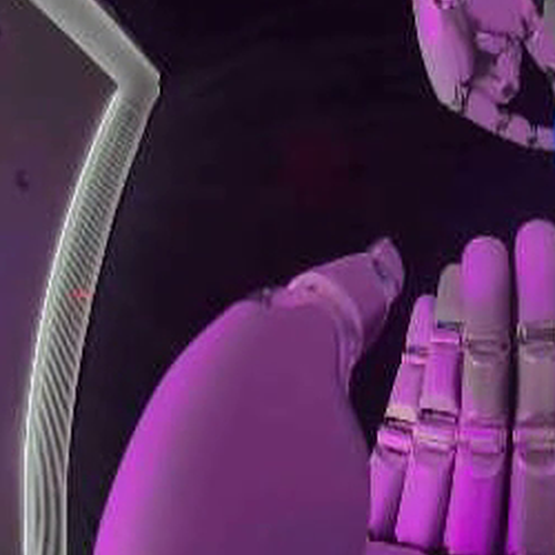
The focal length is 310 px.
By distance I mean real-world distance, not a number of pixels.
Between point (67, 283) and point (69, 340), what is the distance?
0.226 m

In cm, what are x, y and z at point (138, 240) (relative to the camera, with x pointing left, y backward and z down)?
(58.2, -124.7, -14.1)

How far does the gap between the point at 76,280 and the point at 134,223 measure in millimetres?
361

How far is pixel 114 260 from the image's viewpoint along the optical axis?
1321 mm

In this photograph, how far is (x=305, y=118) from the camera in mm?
947

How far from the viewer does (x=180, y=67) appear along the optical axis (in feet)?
5.619

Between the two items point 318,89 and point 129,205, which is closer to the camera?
point 318,89

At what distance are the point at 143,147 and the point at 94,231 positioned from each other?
0.430 m

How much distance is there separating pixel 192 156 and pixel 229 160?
0.247 metres

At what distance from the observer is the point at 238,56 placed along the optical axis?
1.353 metres

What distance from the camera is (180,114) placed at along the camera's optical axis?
144.6 cm

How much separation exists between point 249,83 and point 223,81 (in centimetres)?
20.5

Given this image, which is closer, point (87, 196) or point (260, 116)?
point (260, 116)

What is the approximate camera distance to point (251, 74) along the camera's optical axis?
1.225 m

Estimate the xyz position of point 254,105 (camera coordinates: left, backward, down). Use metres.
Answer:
(0.101, -1.124, -0.522)

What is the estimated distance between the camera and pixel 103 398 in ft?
3.472

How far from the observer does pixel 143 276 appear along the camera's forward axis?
1.139 m

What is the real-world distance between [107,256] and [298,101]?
3.348 ft

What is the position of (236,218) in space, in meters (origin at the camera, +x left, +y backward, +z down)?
(0.127, -0.955, -0.147)

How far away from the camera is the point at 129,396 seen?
971 millimetres

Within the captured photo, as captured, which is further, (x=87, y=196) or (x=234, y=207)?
(x=87, y=196)
